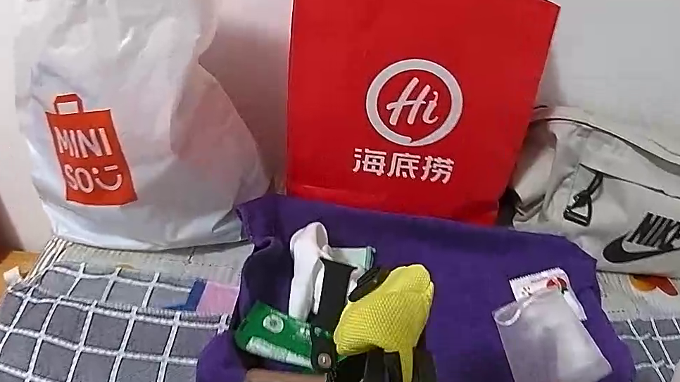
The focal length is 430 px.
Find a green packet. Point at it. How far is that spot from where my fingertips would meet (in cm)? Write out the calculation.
Where the fingertips would meet: at (395, 366), depth ≈ 13.1 cm
Green packet: at (272, 335), depth ≈ 32.8 cm
Ahead = object depth - fingertip depth = 32.8 - 13.1 = 19.7 cm
Right of the fingertips ≈ -9.8 cm
Down from the fingertips ≈ 2.9 cm
Straight-line distance = √(ahead² + right² + down²) = √(19.7² + (-9.8)² + 2.9²) = 22.2 cm
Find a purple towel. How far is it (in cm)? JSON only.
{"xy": [471, 262], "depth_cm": 45.5}
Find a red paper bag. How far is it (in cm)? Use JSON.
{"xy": [417, 68], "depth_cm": 34.8}
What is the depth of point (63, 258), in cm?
34.9
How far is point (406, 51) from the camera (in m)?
0.338
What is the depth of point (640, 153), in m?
0.422
